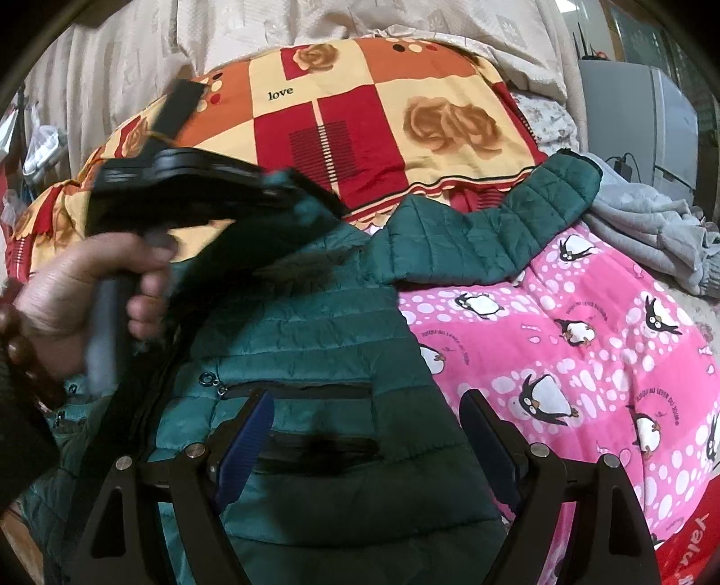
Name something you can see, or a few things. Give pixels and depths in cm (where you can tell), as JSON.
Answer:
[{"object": "pocket zip", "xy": [293, 389], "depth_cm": 17.8}, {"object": "pink penguin blanket", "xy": [563, 360], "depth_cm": 19.7}, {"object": "grey garment", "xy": [648, 234]}]

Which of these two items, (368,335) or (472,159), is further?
(472,159)

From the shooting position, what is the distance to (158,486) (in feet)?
0.173

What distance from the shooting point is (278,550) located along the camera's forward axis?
0.307ft

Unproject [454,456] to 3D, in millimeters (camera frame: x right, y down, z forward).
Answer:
(47, 70, 124)

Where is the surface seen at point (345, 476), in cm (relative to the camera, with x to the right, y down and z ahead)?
(-0.9, 8.1, 12.6)

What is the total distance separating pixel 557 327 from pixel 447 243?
0.167 m

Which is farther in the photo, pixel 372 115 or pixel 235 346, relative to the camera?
pixel 372 115

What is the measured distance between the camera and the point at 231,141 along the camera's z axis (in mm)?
449

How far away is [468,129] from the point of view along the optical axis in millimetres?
409

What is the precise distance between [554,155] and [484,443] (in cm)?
45.2

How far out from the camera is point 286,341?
219mm

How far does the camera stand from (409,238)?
32.1 cm

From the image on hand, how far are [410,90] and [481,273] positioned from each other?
423 mm

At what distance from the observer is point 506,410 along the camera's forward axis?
0.564ft

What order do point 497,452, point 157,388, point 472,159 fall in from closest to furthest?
point 497,452, point 157,388, point 472,159

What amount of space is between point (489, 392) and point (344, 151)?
18.43 inches

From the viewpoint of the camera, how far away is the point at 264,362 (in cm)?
19.9
